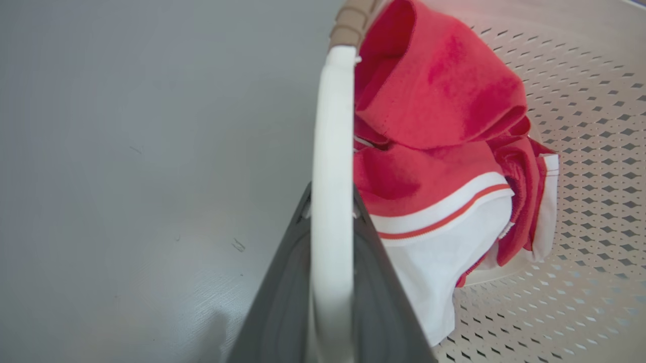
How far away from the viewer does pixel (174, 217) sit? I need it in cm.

Maybe 26.6 cm.

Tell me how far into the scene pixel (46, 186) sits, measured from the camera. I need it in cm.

Maybe 25.8 cm.

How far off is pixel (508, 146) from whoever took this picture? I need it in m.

Its depth is about 0.179 m.

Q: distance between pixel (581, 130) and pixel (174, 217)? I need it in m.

The distance is about 0.404 m.

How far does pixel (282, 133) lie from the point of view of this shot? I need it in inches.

Pixel (282, 133) sits about 11.9 in away.

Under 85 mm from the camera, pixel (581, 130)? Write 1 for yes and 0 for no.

0

